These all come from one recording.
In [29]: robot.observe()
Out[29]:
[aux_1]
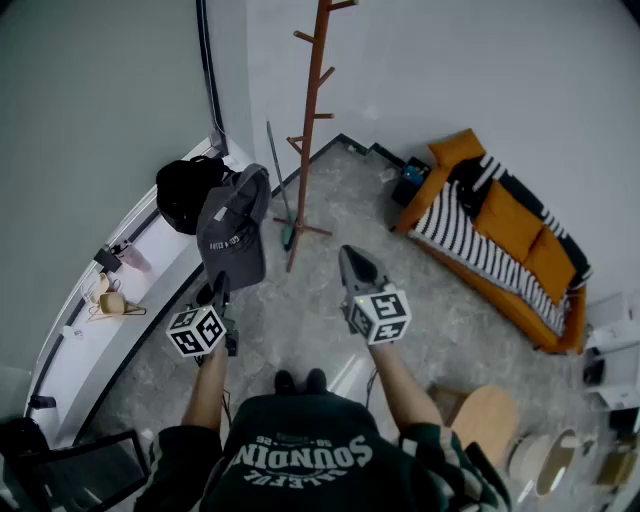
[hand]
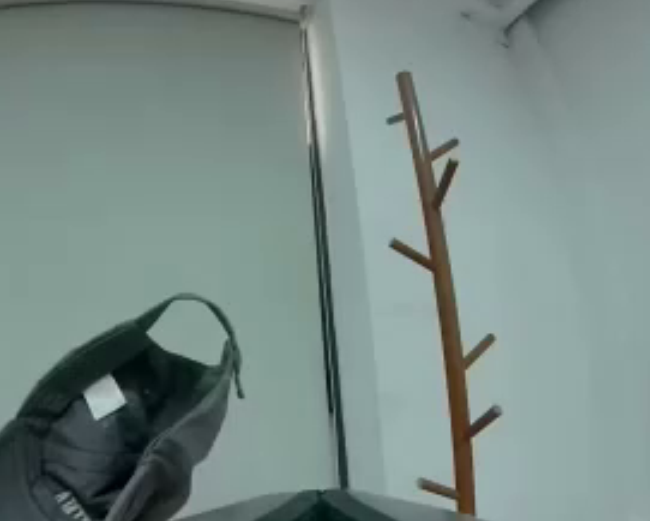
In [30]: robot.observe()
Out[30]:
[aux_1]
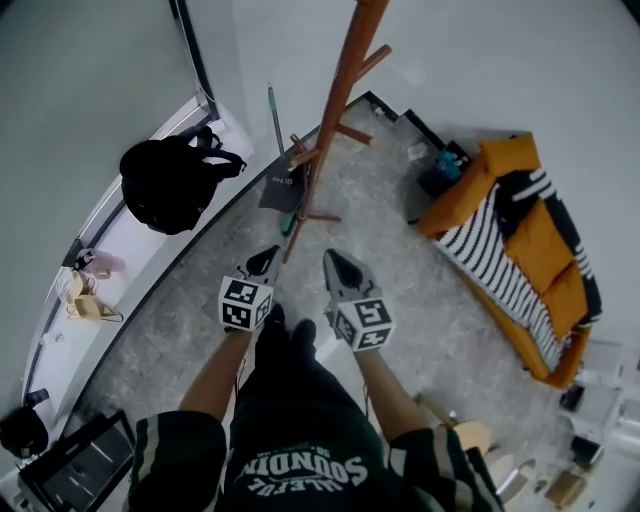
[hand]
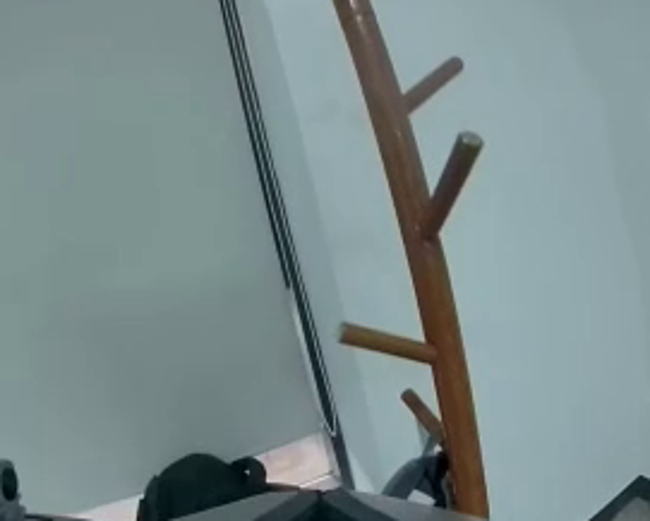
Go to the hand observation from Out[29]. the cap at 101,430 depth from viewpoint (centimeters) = 25.4
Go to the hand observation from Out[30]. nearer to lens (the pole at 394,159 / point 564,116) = pole at 394,159
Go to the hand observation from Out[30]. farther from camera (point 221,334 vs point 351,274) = point 221,334
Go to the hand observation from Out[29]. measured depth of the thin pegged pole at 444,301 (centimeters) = 54.9
